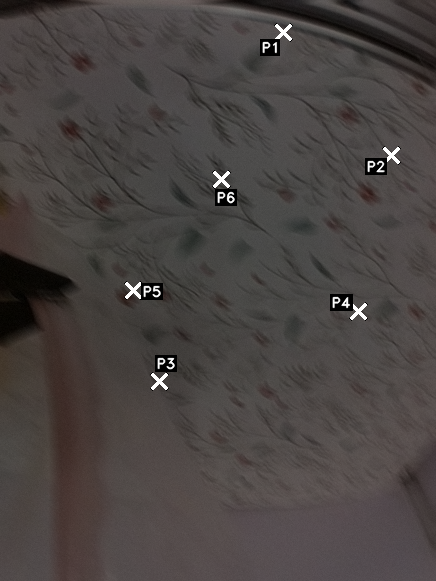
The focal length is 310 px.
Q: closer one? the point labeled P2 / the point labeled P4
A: The point labeled P2
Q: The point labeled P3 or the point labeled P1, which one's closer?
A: The point labeled P1
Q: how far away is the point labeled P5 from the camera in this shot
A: 293 mm
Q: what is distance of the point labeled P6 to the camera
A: 252 mm
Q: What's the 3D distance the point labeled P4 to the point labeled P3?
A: 238 mm
